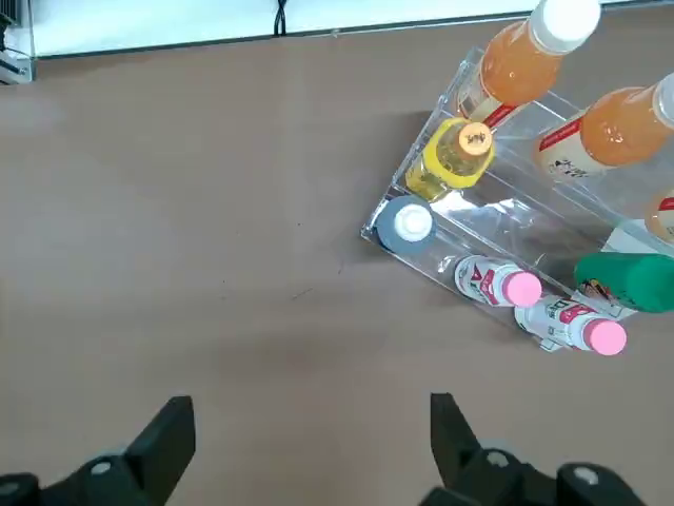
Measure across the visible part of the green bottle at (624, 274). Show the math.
Real size ≈ 6.1 cm
Edge pixels: (623, 306), (626, 253)
Size in the image = √((626 - 623)² + (306 - 253)²) = 53 px
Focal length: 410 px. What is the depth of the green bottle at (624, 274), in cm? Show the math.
Depth = focal length · real size / size in the image = 410 · 6.1 / 53 = 47.2 cm
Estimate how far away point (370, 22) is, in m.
0.65
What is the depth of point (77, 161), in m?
0.67
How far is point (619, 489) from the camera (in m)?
0.09
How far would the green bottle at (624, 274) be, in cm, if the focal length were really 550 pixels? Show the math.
Depth = focal length · real size / size in the image = 550 · 6.1 / 53 = 63.3 cm
